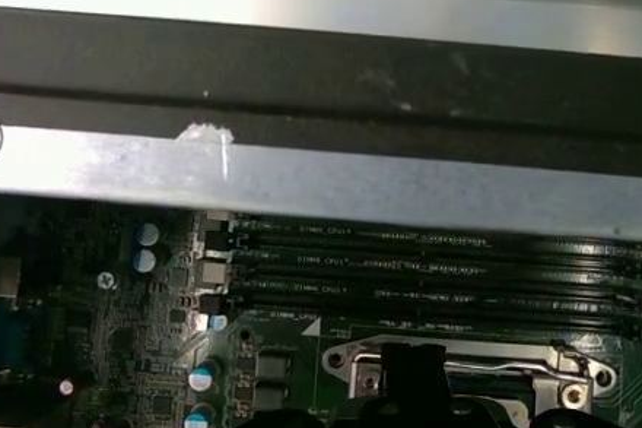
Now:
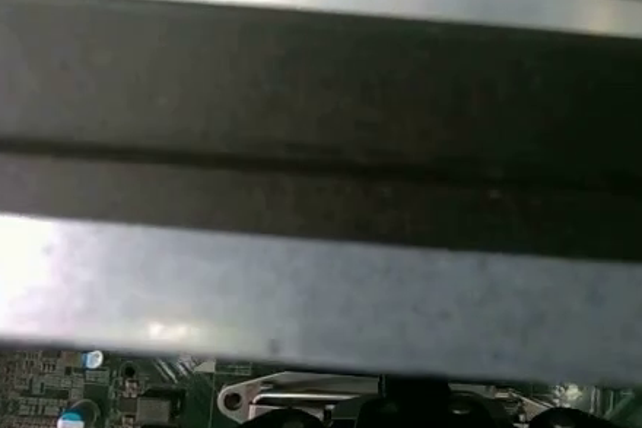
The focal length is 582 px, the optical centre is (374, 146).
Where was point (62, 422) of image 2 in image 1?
[193, 377]
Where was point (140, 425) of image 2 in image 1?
[257, 380]
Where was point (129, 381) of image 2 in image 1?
[245, 343]
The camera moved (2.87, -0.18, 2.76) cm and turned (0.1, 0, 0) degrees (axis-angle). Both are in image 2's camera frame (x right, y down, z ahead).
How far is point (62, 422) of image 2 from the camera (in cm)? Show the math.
Match in image 1: (193, 377)
Lens distortion: small
Corrected for the turn = (193, 377) rotated by (-0.1, 0, 0) degrees = (193, 378)
Disparity in x = 193 - 62 = 131 px
Pixels from centre = 193 - 374 = -181 px
Depth = (focal length * move right - pixels from centre * move ahead) / disparity = (582 * 2.87 - (-181) * 2.76) / 131 = (1670.34 - (-499.56)) / 131 = 2169.9 / 131 = 16.6 cm
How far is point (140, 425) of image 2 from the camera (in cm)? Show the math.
Match in image 1: (257, 380)
Lens distortion: small
Corrected for the turn = (257, 380) rotated by (-0.1, 0, 0) degrees = (257, 381)
Disparity in x = 257 - 140 = 117 px
Pixels from centre = 257 - 374 = -117 px
Depth = (focal length * move right - pixels from centre * move ahead) / disparity = (582 * 2.87 - (-117) * 2.76) / 117 = (1670.34 - (-322.92)) / 117 = 1993.26 / 117 = 17.0 cm
